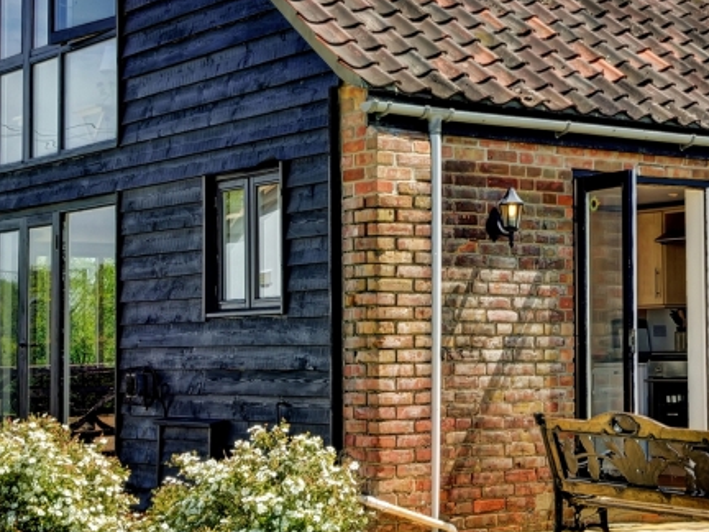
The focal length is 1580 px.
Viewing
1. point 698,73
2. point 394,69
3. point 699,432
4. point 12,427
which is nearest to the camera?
point 699,432

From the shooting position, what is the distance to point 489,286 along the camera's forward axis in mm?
11195

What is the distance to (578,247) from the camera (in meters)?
11.5

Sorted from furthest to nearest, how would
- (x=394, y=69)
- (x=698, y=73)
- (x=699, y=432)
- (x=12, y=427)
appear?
1. (x=698, y=73)
2. (x=394, y=69)
3. (x=12, y=427)
4. (x=699, y=432)

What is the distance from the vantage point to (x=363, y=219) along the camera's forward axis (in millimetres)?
10682

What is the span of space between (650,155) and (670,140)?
19 centimetres

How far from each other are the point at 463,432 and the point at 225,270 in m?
2.52

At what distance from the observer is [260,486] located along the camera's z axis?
812 centimetres

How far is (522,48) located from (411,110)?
67.2 inches

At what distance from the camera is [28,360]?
1497 cm

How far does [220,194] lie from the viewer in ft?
40.9

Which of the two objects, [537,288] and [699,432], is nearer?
[699,432]

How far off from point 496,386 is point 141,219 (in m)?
3.70

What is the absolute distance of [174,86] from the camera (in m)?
12.9

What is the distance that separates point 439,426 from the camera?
429 inches

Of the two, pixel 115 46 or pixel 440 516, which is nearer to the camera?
pixel 440 516

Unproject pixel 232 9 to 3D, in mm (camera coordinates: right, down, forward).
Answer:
(-922, -1956, 12124)

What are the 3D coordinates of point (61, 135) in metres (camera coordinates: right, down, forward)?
(-2.64, -1.20, 14.76)

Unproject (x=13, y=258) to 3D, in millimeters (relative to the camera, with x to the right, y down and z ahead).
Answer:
(-3162, -84, 15345)

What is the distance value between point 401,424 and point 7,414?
5649 millimetres

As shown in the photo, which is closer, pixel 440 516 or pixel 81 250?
pixel 440 516

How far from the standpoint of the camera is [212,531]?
795cm

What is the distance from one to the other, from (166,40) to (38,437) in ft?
16.7
